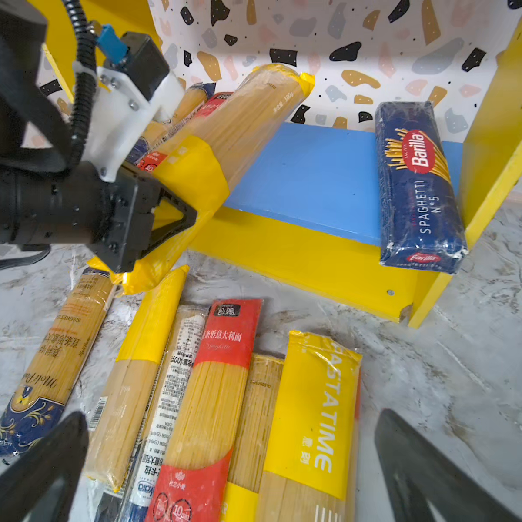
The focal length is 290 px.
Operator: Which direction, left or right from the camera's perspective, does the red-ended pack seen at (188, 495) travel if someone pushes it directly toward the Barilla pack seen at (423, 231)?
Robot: Right.
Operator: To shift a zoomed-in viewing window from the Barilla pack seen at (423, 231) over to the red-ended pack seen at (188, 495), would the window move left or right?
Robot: Left.
